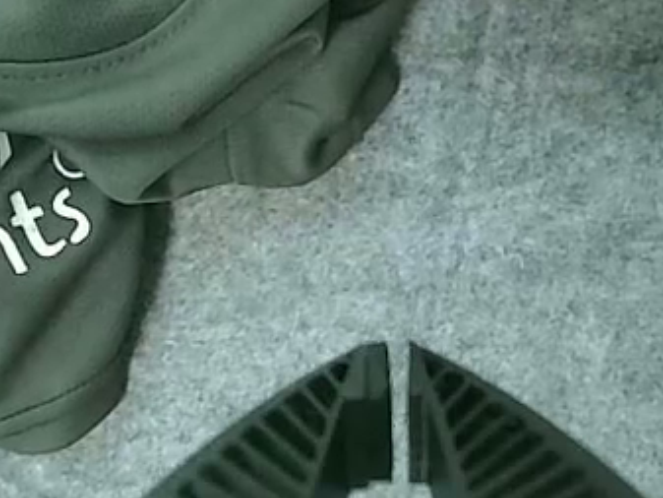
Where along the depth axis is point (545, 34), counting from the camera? 22.0 centimetres
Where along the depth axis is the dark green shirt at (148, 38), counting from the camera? 20.3 centimetres
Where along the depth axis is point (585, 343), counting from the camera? 23.4 centimetres
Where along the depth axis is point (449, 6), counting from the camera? 22.3 centimetres
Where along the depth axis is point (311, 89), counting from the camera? 21.2 centimetres
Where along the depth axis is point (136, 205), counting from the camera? 23.4 centimetres
